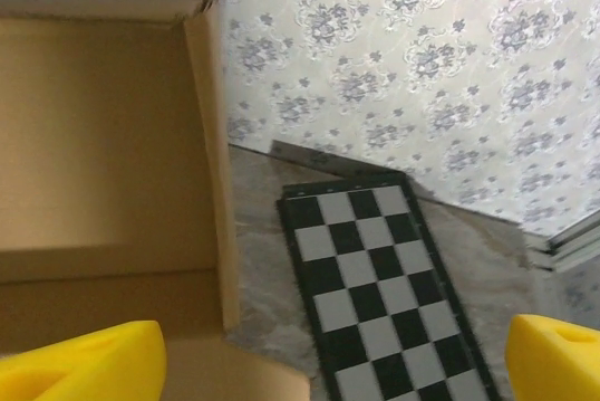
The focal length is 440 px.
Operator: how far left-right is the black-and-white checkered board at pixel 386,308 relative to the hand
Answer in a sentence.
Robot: I need to move sideways to line up with the black-and-white checkered board at pixel 386,308, and the move is 2.4 in right.
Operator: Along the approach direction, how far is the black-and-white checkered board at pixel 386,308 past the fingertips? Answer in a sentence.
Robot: Only counting the approach direction, the black-and-white checkered board at pixel 386,308 is forward of the fingertip plane by 12.2 in.
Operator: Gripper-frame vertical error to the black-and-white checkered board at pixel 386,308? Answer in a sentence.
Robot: The up/down move of the end effector in its own frame that lines it up with the black-and-white checkered board at pixel 386,308 is 10.8 in down.
